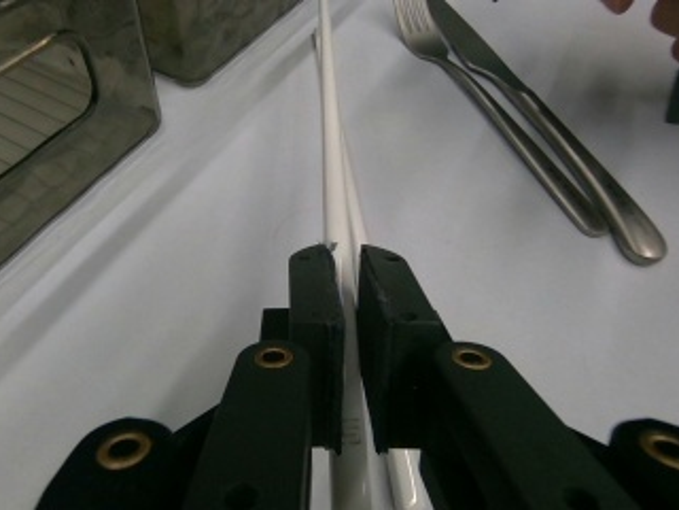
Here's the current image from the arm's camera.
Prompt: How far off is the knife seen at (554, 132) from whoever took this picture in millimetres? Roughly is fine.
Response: approx. 233 mm

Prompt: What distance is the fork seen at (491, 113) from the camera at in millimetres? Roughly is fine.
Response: approx. 240 mm

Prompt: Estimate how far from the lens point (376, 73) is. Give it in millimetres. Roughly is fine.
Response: approx. 251 mm

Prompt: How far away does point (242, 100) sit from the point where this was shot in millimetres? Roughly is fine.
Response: approx. 224 mm

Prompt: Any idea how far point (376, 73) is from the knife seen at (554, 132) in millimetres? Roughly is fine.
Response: approx. 95 mm

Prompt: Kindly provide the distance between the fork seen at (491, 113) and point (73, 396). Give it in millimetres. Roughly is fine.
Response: approx. 222 mm

